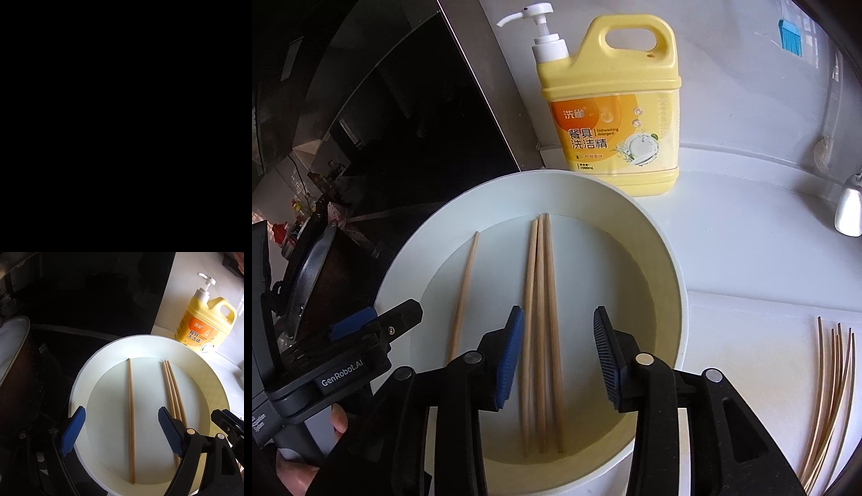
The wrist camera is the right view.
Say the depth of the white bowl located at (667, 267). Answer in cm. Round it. 15
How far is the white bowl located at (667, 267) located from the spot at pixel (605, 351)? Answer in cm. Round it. 8
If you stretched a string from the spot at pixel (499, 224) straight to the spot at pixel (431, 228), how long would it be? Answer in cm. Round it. 9
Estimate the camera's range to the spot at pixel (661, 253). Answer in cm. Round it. 15
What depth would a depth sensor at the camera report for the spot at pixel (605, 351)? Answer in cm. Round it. 9
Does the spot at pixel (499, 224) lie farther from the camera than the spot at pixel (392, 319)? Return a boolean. True
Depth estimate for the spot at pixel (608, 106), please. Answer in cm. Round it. 18
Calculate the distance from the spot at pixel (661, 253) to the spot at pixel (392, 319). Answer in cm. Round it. 19
